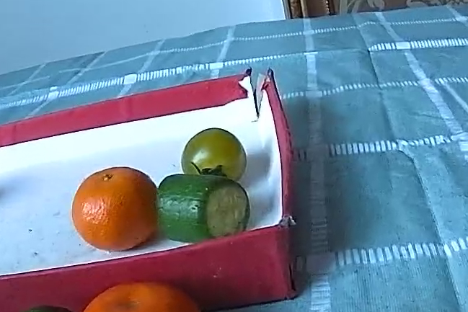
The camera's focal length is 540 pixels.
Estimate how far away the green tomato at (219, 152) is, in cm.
27.9
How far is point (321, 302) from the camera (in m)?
0.199
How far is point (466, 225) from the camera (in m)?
0.216
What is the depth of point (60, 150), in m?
0.368
